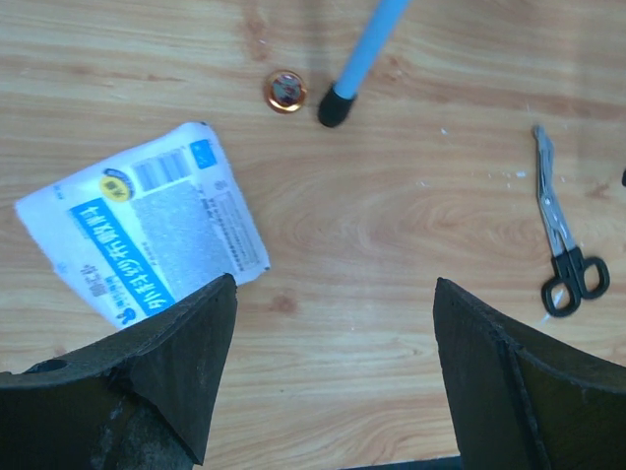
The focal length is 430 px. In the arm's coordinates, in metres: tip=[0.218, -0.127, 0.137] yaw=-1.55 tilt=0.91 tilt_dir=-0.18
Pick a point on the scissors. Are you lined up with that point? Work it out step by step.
Scissors: at (570, 265)
Spot straight below the gripper: (282, 262)
Offset right in the picture: about 0.222 m
Offset up in the picture: about -0.003 m
Picture right, in the arm's axes = (cos(yaw), sin(yaw)) = (cos(-1.55), sin(-1.55)) = (0.021, -1.000)
Picture up, in the arm's axes = (-sin(yaw), cos(yaw)) = (1.000, 0.021)
Move = offset right * picture right + offset up * picture up = 0.222 * (0.021, -1.000) + (-0.003) * (1.000, 0.021) = (0.002, -0.222) m
Target = tip + move = (0.218, -0.127) + (0.002, -0.222) = (0.220, -0.349) m
Distance to move = sqrt(0.002^2 + (-0.222)^2) = 0.222 m
Lined up (within 0.02 m)? 0.222 >= 0.02, so no
